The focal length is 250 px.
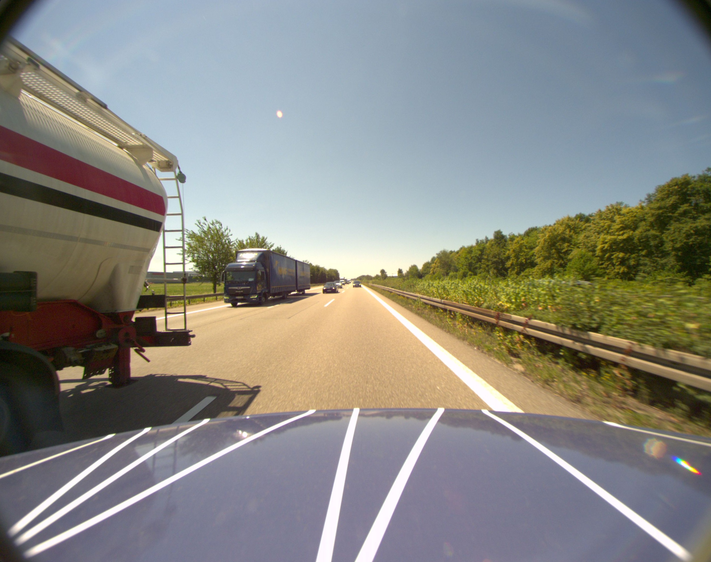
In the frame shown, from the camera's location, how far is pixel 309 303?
1870 cm

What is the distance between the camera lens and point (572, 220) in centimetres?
4630

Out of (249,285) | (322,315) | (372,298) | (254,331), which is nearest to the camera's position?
(254,331)

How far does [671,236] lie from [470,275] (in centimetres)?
2982

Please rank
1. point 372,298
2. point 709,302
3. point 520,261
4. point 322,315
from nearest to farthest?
1. point 709,302
2. point 322,315
3. point 372,298
4. point 520,261

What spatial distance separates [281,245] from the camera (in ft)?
207

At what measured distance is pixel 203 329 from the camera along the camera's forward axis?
9.30 meters

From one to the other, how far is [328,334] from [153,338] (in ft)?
14.8

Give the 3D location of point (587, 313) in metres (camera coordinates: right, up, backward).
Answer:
(3.81, -0.49, -4.12)

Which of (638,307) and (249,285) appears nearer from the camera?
(638,307)

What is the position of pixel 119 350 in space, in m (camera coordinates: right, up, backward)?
(-3.15, -0.88, -3.31)

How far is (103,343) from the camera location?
3310 mm

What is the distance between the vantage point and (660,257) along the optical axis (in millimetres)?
31571

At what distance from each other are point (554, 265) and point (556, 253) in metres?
2.29

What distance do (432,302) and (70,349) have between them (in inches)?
387

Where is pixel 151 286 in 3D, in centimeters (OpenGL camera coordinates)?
(-309, -5, -375)

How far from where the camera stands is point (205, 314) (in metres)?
13.6

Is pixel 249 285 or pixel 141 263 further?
pixel 249 285

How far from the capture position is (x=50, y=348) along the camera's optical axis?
2737 millimetres

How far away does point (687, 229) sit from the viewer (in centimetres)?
2871

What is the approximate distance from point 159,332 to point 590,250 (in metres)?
53.2

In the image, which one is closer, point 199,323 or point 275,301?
point 199,323

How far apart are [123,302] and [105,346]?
60 cm
